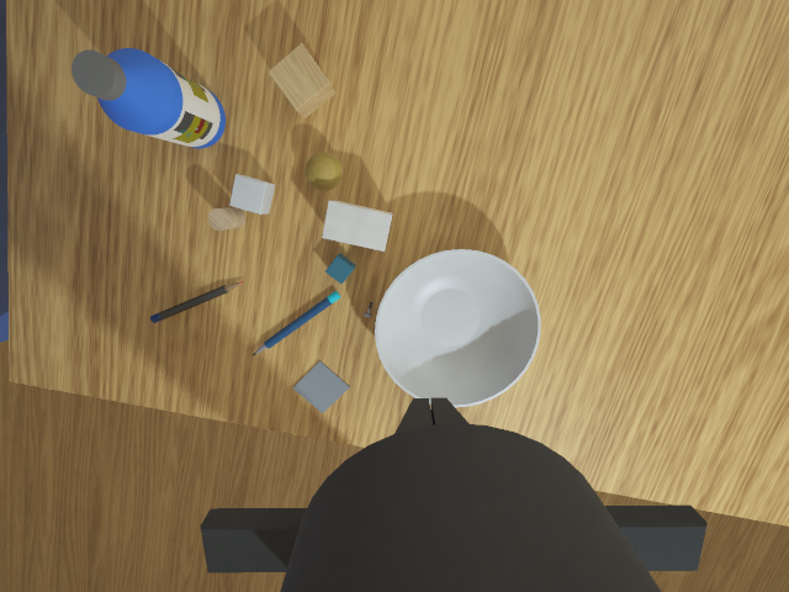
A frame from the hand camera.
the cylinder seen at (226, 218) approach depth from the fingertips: 11.3 in
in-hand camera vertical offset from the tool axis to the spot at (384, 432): Down 9.0 in
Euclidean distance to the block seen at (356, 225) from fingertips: 11.2 in
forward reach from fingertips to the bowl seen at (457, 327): 13.1 in
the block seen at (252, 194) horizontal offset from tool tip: Left 6.6 in
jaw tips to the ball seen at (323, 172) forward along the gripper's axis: 11.6 in
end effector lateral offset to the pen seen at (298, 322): Left 5.2 in
